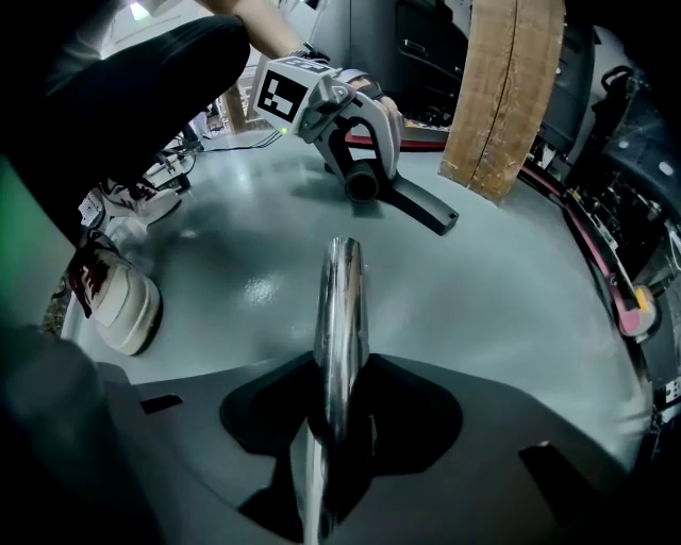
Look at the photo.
Quick one: the wand at (x=343, y=309) nearer the lens than the nozzle at (x=420, y=208)? Reply YES or NO.
YES
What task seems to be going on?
Someone seems to be joining a tube to a black attachment using hand-held grippers.
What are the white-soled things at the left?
A pair of sneakers
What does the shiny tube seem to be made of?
It seems to be made of polished metal.
